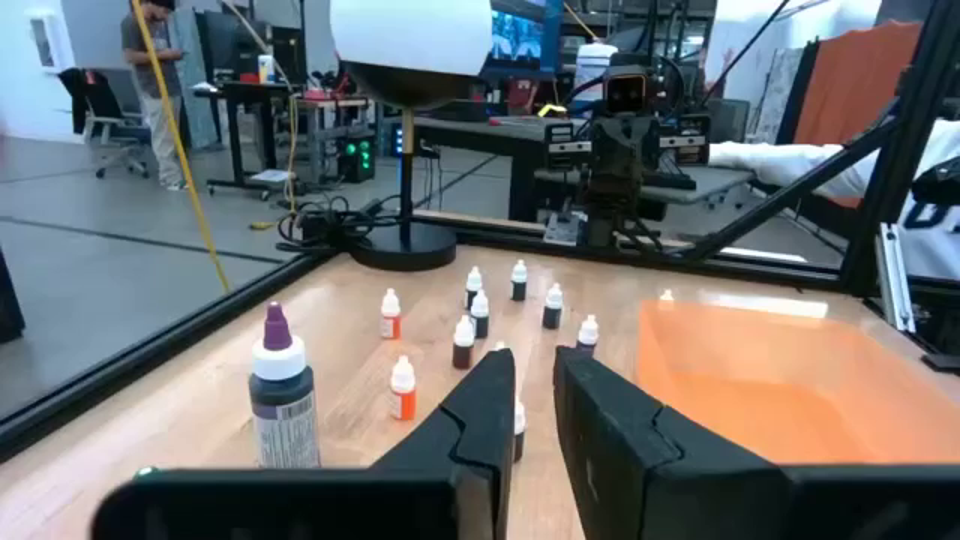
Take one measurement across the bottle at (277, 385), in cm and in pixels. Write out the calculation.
Actual size: about 3.3 cm
Opposite edges: (249, 388), (312, 383)
Apparent size = sqrt((312 - 249)^2 + (388 - 383)^2) = 63 px
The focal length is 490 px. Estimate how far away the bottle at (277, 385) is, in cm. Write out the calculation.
Distance = focal length * actual size / apparent size = 490 * 3.3 / 63 = 25.7 cm
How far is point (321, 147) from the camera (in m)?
4.46
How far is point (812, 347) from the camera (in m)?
0.43
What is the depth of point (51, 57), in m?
4.48
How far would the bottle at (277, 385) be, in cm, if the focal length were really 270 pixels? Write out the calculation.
Distance = focal length * actual size / apparent size = 270 * 3.3 / 63 = 14.1 cm
